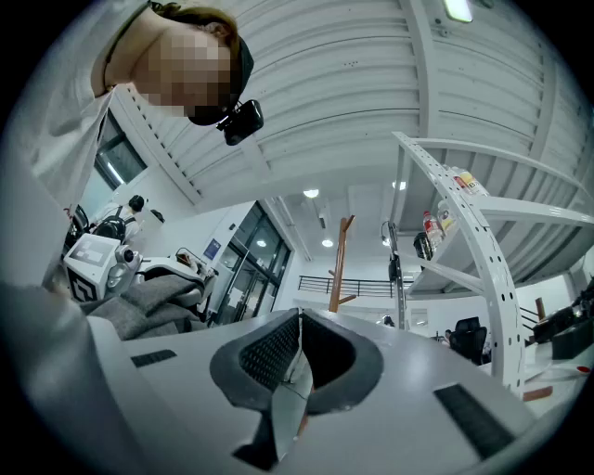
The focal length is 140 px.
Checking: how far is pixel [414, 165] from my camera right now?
0.50 m
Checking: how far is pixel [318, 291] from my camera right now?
6.03 m
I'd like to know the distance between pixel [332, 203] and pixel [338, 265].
4.28 m
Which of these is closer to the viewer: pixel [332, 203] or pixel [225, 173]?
pixel [225, 173]
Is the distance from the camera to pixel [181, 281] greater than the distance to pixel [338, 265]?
nope
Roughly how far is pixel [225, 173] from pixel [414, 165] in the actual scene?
2.38 m
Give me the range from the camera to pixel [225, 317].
3.39 m
